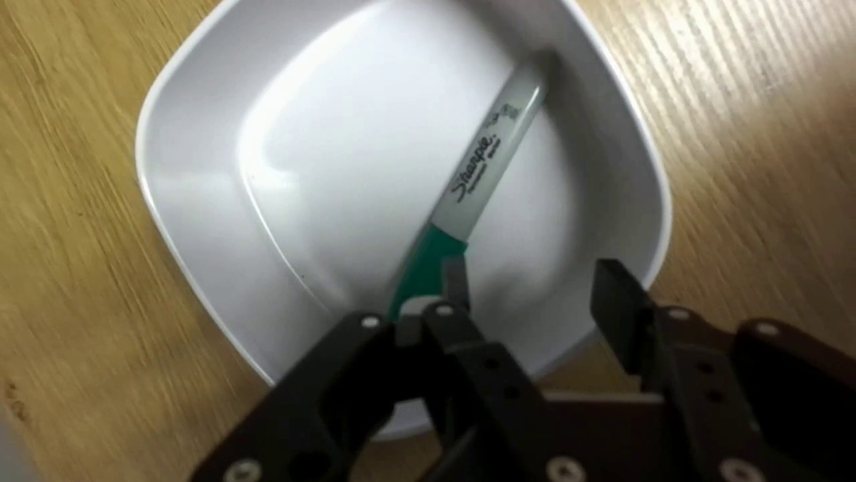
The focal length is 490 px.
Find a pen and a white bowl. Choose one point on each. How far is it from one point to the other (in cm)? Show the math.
Pen: at (478, 171), depth ≈ 22.1 cm
White bowl: at (334, 154), depth ≈ 24.1 cm
Offset across the image ≈ 6.9 cm
Depth offset = 24.1 - 22.1 = 2.0 cm
Total distance = √(offset across the image² + depth offset²) = √(6.9² + 2.0²) = 7.2 cm
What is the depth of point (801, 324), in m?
0.22
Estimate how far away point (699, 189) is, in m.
0.22
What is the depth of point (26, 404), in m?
0.29
